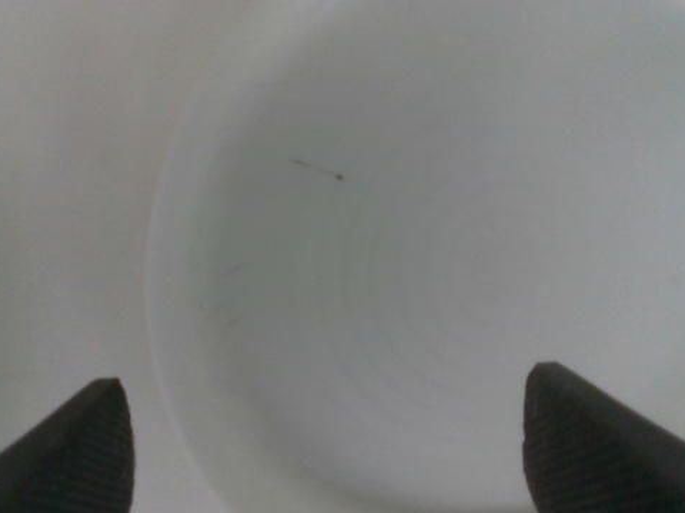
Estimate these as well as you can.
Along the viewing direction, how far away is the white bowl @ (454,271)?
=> I'd say 0.176 m.
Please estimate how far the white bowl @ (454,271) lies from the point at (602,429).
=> Roughly 0.087 m.
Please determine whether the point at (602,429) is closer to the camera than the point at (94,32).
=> Yes.
